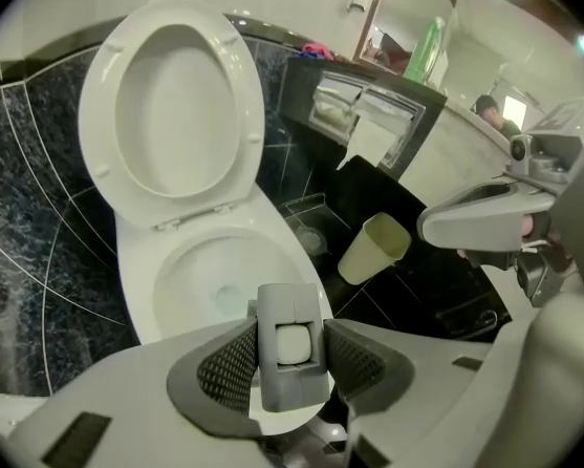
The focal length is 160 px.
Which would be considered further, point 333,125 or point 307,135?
point 307,135

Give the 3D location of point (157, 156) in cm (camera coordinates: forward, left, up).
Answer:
(24.0, 26.7, 15.7)

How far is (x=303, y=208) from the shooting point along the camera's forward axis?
1108 millimetres

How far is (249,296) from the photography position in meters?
0.468

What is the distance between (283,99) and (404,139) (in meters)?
0.466

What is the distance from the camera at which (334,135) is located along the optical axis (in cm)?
42.4

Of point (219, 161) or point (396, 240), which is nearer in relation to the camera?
point (219, 161)

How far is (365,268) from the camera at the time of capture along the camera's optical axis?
653 millimetres

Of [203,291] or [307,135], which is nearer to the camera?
[203,291]

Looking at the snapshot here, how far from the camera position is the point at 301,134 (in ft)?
2.335

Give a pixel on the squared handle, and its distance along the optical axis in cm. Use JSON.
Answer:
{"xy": [293, 310], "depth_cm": 9.2}

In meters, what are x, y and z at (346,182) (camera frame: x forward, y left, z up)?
(1.006, -0.366, 0.349)

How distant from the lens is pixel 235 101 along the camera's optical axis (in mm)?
232

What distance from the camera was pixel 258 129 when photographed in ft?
1.019

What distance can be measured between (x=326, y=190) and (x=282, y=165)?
48.4 centimetres

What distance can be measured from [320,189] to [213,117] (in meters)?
1.006

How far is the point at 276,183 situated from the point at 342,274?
616 mm

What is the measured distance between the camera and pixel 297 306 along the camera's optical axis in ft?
0.308
